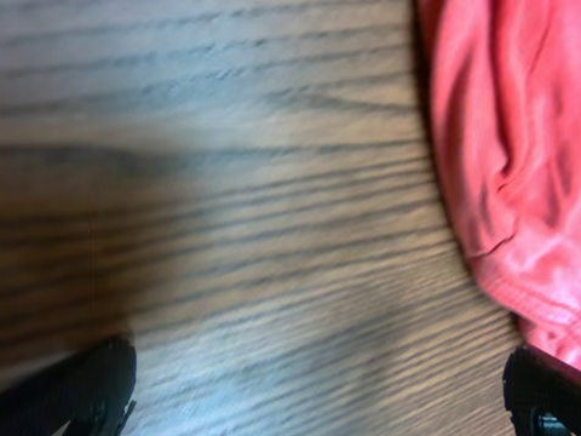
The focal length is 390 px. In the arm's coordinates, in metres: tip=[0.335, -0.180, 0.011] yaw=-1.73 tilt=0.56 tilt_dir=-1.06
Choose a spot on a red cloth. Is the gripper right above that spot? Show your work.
Red cloth: at (569, 78)
Where the gripper would land: (283, 324)
Offset right in the image ≈ 0.109 m
Offset up in the image ≈ 0.080 m
Image right, in the arm's axes = (cos(yaw), sin(yaw)) = (cos(-1.73), sin(-1.73)) = (-0.159, -0.987)
Image up, in the arm's axes = (-sin(yaw), cos(yaw)) = (0.987, -0.159)
Move = offset right × image right + offset up × image up = 0.109 × (-0.159, -0.987) + 0.080 × (0.987, -0.159) = (0.062, -0.120) m
Target = tip + move = (0.335, -0.180) + (0.062, -0.120) = (0.397, -0.300) m
Length of the move = √(0.062² + (-0.120)²) = 0.135 m
Lined up (within 0.02 m)? 0.135 ≥ 0.02, so no
